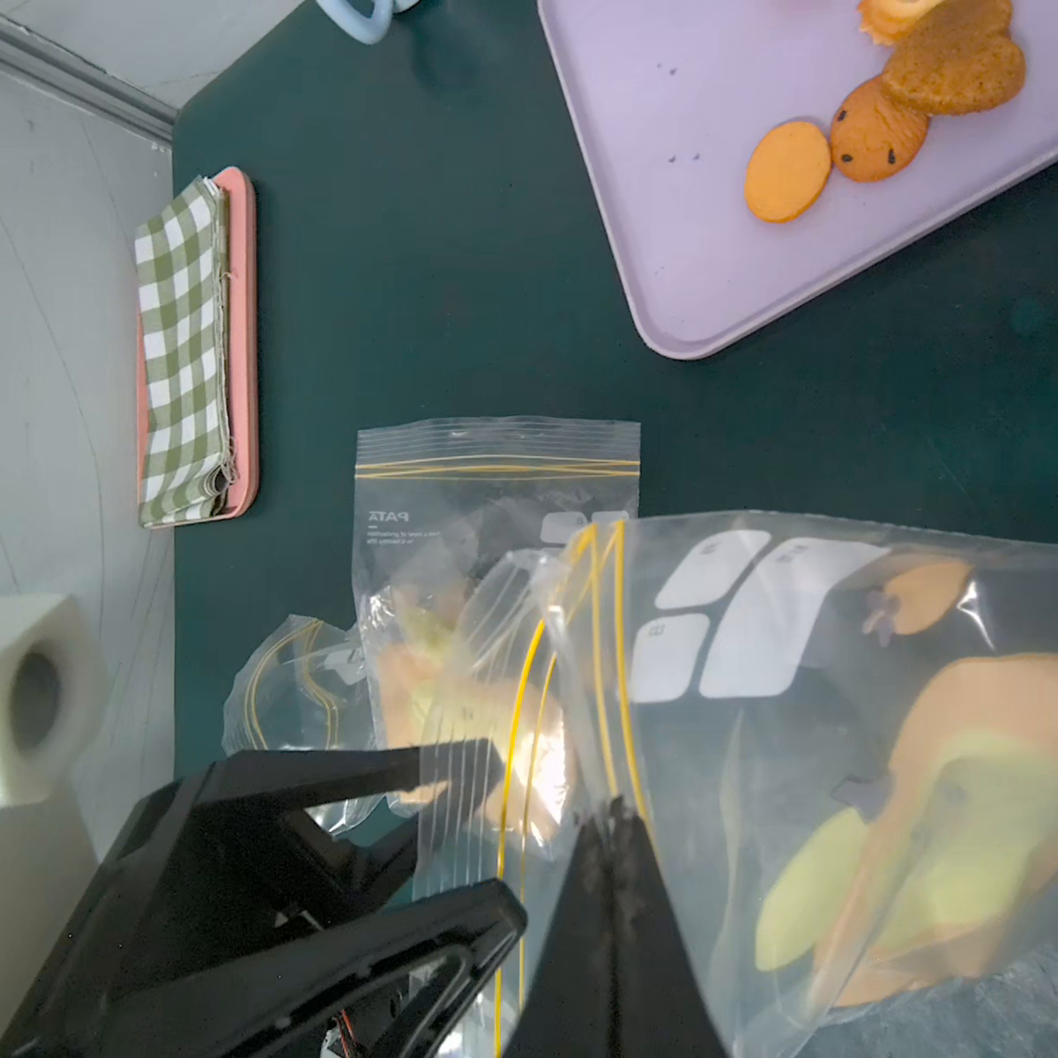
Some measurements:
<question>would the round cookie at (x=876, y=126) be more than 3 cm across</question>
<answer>Yes</answer>
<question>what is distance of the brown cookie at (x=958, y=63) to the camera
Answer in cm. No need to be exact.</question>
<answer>It's about 25 cm away.</answer>
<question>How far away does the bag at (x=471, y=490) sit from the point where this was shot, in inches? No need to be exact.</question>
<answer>Close to 14 in.</answer>
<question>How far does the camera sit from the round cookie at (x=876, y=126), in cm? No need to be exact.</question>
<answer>Maybe 27 cm.</answer>
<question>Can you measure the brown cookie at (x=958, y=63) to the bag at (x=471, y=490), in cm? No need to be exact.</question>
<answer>The distance is about 30 cm.</answer>
